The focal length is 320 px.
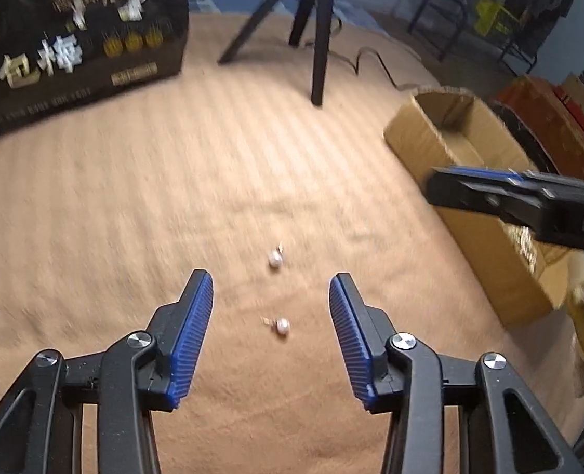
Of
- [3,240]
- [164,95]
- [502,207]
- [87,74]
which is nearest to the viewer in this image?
[502,207]

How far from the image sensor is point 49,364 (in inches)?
2.47

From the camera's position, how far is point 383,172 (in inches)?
12.07

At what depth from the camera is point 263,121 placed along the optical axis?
290mm

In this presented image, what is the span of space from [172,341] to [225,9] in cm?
53.3

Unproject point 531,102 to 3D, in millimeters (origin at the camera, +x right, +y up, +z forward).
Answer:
(1245, 627, 1183)

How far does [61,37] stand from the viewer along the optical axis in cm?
16.9

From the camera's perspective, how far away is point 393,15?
171.7 centimetres

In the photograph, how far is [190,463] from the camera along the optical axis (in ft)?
0.464

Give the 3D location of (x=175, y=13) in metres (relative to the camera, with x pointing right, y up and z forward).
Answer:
(-0.104, 0.202, 0.225)

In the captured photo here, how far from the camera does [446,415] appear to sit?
0.665ft

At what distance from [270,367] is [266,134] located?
0.200m

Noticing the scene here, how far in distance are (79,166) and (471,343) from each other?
357mm

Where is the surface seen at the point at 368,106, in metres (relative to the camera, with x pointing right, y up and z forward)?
(0.097, 0.159, 0.365)

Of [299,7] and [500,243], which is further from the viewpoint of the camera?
[299,7]

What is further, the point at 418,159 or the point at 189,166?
the point at 418,159

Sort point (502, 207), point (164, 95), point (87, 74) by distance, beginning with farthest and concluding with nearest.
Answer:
point (164, 95), point (87, 74), point (502, 207)

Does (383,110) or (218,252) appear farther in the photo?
(383,110)

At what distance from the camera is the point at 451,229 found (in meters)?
0.292

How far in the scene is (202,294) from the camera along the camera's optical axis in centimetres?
10.7

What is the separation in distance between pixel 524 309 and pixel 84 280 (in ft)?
1.149

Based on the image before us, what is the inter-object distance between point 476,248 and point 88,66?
1.265 ft

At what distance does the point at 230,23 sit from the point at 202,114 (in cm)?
21.5
